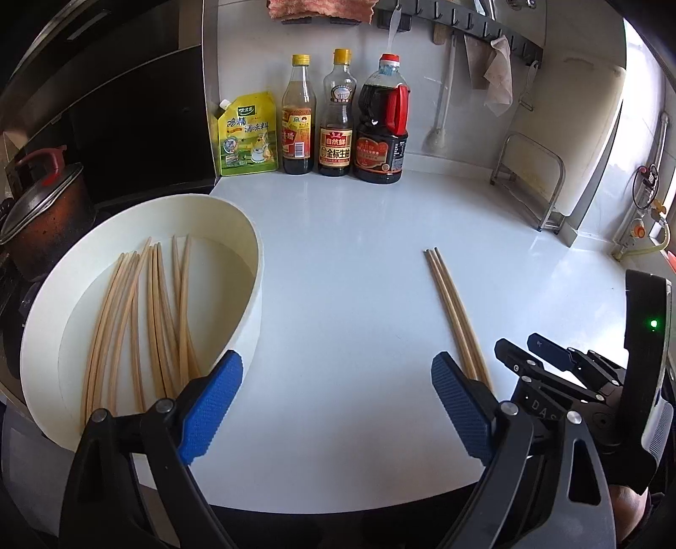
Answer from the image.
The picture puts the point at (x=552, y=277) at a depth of 324 millimeters.
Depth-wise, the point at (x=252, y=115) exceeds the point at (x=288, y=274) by 141 millimeters.
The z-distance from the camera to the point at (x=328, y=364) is 218 millimeters.
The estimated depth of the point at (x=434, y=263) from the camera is 314 millimeters.
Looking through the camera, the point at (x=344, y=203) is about 410 millimeters away.
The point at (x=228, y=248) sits 276 millimeters from the camera.
